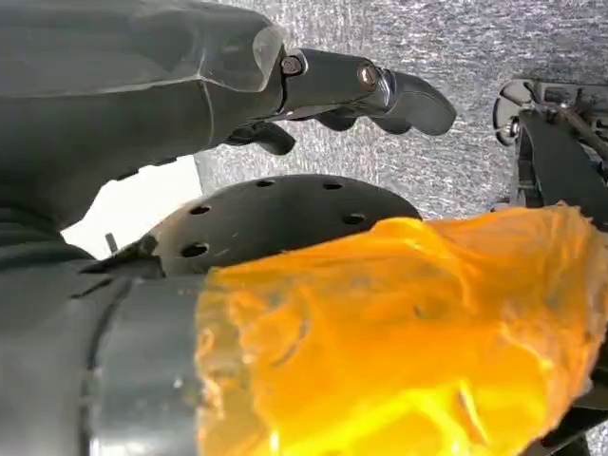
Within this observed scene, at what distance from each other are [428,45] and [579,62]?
0.766 ft

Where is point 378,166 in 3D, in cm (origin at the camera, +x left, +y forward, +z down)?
(-15.7, 84.1, -12.8)

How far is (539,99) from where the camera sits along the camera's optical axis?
0.520 metres

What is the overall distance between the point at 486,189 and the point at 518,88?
0.183 m

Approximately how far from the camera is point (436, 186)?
0.751 meters

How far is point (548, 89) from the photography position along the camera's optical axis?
0.505 m

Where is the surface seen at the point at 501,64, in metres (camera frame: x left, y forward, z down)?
(-0.288, 0.568, -0.240)

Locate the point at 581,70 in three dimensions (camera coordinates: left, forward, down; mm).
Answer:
(-360, 491, -205)

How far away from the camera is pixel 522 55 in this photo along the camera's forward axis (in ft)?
1.774

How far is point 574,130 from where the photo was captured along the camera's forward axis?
43.0cm

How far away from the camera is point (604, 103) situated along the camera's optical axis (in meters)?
0.462

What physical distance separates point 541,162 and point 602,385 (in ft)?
0.671

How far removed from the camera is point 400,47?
0.688m

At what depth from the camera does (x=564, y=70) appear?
0.506 metres

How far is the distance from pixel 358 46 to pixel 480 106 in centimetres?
26.8

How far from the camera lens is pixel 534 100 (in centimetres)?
52.5
